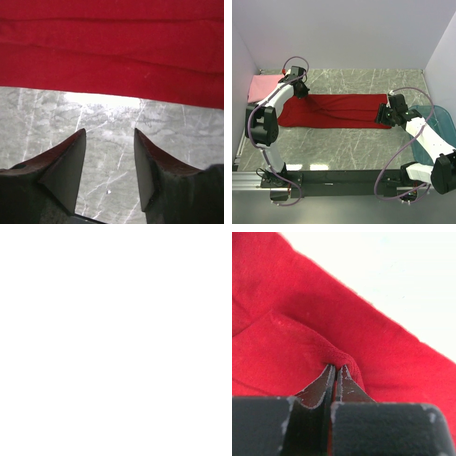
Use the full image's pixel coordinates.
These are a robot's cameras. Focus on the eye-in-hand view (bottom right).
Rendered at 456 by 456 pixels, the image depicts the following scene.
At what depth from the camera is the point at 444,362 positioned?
0.981 ft

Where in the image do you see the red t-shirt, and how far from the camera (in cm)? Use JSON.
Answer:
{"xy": [267, 349], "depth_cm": 20.9}

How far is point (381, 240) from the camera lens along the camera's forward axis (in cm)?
21.9

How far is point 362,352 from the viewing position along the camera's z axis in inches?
9.97

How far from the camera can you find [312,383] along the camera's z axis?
9.7cm

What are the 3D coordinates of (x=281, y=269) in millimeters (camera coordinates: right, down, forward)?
(-67, -80, 196)

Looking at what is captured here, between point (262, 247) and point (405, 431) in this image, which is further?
point (262, 247)

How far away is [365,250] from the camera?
0.218m

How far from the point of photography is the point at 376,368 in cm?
26.4

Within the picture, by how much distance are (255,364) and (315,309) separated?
0.095 meters

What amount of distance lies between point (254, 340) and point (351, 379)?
0.482 ft

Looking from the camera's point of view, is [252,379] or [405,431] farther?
[252,379]

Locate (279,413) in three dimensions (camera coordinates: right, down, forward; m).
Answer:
(-0.011, 0.012, 0.032)

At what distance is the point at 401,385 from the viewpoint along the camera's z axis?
0.284m

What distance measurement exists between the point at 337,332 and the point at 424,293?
138mm

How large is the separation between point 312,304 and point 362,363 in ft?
0.344

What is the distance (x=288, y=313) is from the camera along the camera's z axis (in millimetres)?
212

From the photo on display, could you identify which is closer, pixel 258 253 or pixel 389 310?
pixel 258 253
